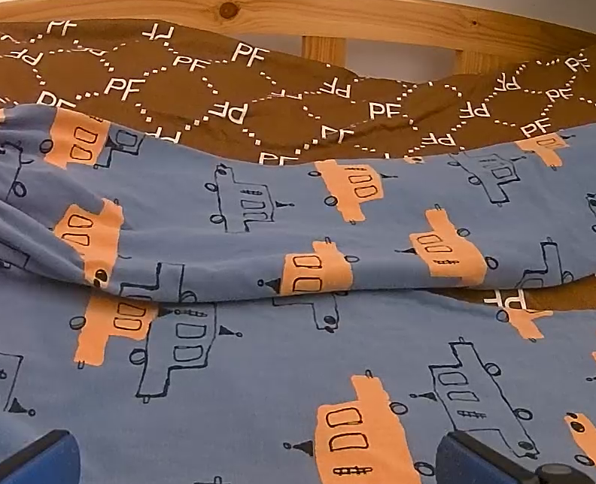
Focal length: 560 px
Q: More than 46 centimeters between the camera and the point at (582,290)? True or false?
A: False
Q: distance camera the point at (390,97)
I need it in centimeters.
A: Estimated at 58.1 centimeters.
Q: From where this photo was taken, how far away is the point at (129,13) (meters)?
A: The depth is 0.554 meters.
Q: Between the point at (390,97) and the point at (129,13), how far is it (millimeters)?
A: Straight line: 297 millimeters.
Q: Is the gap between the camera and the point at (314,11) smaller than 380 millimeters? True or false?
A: False
